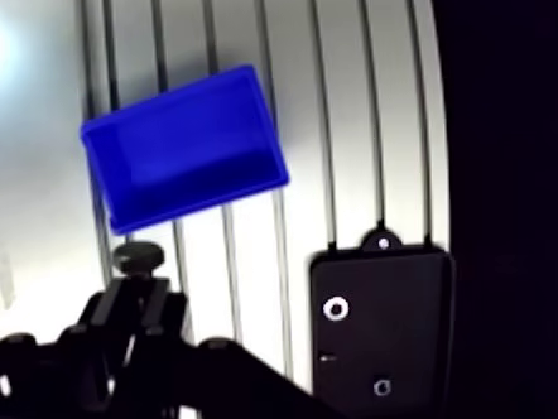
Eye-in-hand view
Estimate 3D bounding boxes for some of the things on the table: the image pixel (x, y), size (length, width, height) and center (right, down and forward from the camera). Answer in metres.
1. blue plastic bin: [212, 140]; [0.169, 0.109, 0.065]; [-0.086, -0.054, 0.421] m

